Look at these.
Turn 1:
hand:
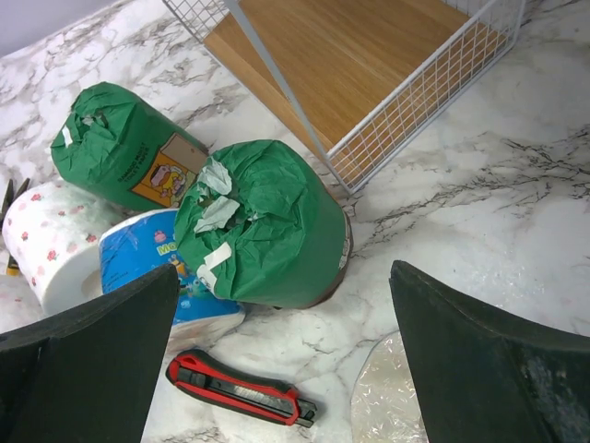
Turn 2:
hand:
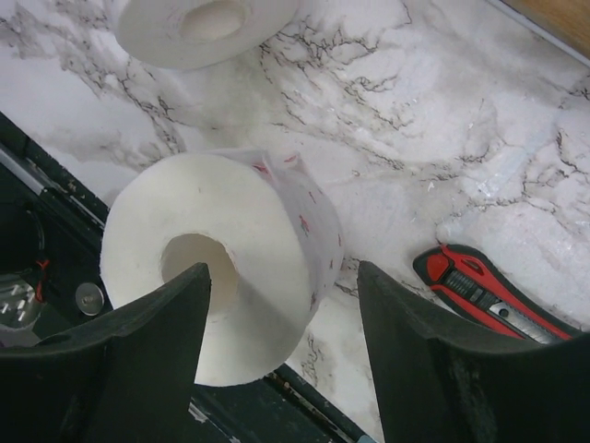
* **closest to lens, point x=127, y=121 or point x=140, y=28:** point x=140, y=28
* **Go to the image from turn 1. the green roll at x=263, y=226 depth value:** 223mm
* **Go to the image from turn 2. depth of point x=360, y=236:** 261mm
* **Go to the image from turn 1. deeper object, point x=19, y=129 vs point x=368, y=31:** point x=19, y=129
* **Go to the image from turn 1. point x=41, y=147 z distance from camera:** 560mm
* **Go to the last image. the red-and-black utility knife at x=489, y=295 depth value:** 228mm
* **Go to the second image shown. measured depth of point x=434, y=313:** 90mm
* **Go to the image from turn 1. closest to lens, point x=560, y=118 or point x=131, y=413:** point x=131, y=413
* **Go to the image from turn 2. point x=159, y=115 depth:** 291mm
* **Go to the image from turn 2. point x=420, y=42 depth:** 238mm
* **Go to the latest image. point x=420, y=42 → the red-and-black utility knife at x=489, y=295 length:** 171mm
